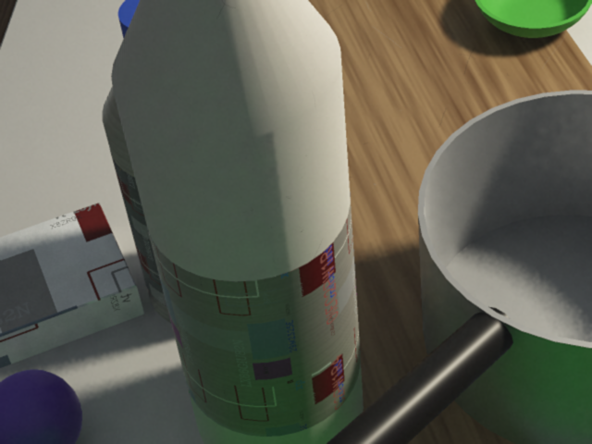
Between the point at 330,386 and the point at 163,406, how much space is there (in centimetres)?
11.7

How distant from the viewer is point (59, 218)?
2.277 ft

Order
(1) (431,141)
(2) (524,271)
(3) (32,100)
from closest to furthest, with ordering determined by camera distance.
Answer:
(2) (524,271)
(1) (431,141)
(3) (32,100)

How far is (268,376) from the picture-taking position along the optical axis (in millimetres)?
529

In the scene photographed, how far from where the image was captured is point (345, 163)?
0.482m

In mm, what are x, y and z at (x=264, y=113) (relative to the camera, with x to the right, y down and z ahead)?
(-11, -39, 423)

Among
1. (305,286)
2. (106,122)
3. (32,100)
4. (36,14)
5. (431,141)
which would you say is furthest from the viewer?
(36,14)

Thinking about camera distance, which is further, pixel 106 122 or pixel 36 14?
pixel 36 14

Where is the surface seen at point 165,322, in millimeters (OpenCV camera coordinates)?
(-74, 56, 669)

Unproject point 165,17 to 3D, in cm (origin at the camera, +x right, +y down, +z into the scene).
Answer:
(-4.6, -7.1, 41.5)

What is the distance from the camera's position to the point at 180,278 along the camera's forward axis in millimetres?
495

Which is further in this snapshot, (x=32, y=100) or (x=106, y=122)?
(x=32, y=100)

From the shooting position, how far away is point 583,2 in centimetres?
80.9

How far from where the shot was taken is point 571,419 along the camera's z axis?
56.4cm

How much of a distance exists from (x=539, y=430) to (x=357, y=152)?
0.779 feet

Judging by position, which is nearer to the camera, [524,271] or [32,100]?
[524,271]

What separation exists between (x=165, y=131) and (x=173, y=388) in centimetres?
24.3

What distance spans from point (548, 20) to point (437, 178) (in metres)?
0.255

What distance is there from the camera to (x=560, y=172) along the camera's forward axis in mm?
670

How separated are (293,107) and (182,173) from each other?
49 mm

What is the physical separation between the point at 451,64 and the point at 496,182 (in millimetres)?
159

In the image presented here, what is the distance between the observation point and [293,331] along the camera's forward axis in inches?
20.10

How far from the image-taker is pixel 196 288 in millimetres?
492
